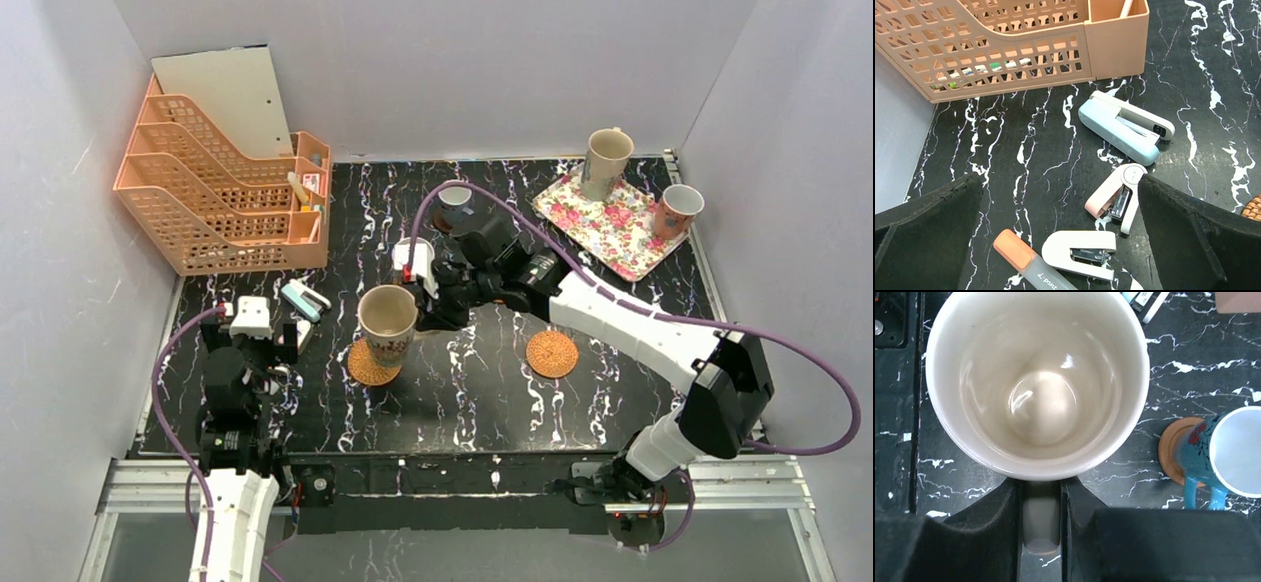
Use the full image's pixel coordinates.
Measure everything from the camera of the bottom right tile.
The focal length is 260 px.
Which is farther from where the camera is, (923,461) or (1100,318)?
(923,461)

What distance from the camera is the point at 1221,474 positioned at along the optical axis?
27.4cm

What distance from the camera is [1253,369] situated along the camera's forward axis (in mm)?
362

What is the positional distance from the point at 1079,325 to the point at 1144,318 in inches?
9.82

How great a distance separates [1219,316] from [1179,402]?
13.4 centimetres

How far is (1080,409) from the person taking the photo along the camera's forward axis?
0.500 feet

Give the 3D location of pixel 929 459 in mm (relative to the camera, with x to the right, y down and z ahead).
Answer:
(-174, 28, 319)

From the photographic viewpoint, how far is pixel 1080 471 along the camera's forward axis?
10.5 centimetres

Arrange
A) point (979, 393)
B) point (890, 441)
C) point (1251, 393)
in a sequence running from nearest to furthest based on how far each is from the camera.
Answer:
point (979, 393)
point (890, 441)
point (1251, 393)

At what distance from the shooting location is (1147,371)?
10.9 cm

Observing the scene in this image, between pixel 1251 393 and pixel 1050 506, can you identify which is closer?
pixel 1050 506

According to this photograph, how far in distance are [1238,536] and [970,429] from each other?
0.10 metres

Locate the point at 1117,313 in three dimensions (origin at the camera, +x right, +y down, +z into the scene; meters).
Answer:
(0.021, -0.053, 0.112)

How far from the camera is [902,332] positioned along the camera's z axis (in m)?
0.33

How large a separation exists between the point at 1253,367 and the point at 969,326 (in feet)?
1.27

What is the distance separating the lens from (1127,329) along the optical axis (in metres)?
0.11

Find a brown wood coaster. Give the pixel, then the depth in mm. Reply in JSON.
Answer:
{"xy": [1170, 450], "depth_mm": 337}

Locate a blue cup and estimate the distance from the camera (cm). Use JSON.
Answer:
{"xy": [1247, 452], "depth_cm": 26.4}

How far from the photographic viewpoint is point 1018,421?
0.15 metres
